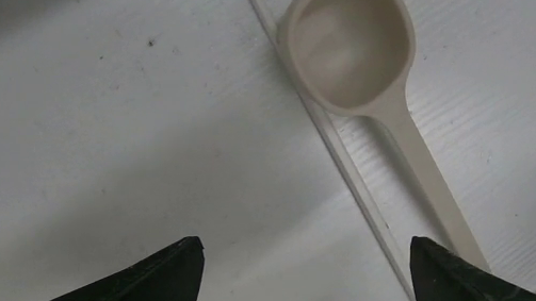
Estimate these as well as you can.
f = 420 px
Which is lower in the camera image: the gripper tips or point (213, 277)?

Point (213, 277) is lower in the camera image.

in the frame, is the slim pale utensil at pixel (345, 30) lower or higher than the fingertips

The slim pale utensil at pixel (345, 30) is higher in the frame.

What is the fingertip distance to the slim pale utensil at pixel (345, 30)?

The slim pale utensil at pixel (345, 30) is located 87 millimeters from the end effector's fingertips.

